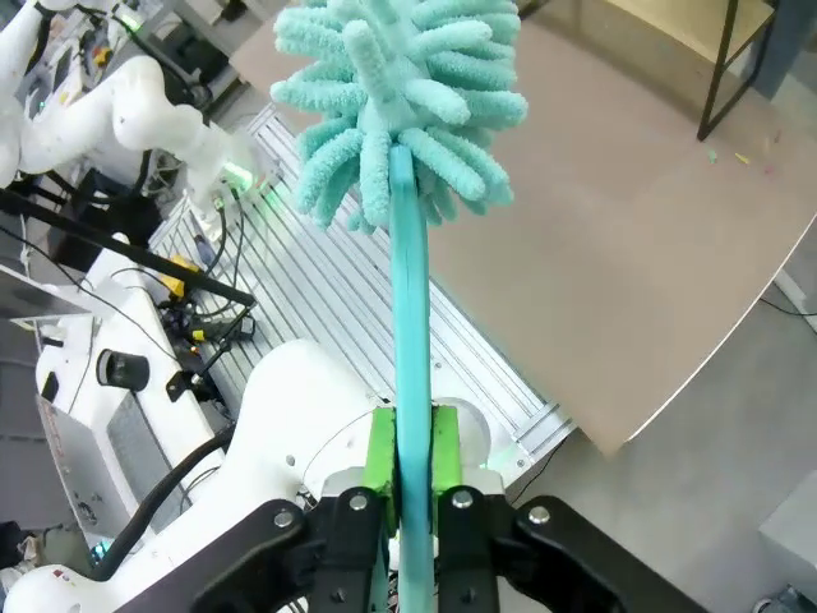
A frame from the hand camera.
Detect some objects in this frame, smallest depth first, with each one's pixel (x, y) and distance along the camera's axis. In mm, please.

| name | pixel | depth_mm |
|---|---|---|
| silver laptop | [96, 502] | 736 |
| silver laptop | [23, 298] | 758 |
| black cylindrical speaker | [130, 372] | 860 |

